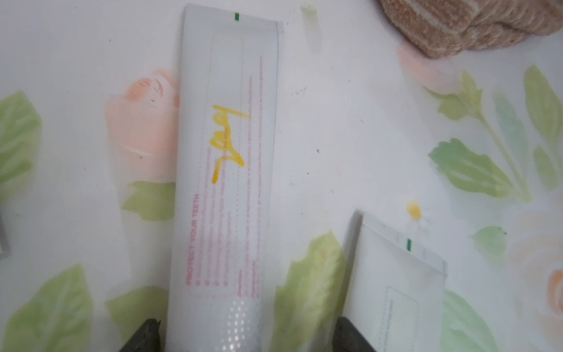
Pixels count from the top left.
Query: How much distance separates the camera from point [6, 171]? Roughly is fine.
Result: Depth: 9 centimetres.
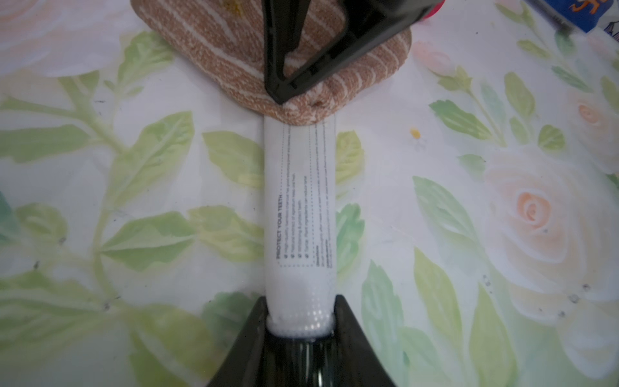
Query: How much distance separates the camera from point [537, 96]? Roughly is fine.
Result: Depth: 20 centimetres.
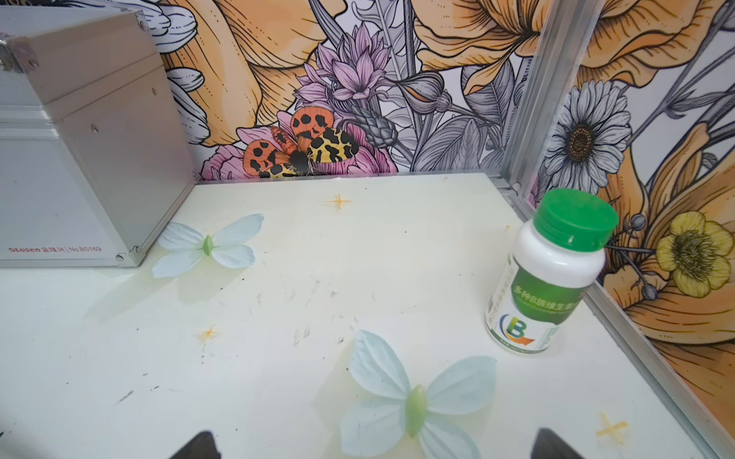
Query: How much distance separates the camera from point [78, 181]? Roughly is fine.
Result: Depth: 25 centimetres.
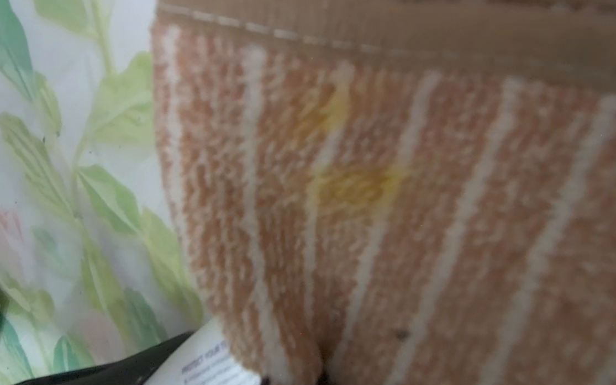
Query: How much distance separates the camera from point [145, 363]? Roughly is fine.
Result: Depth: 14 centimetres.
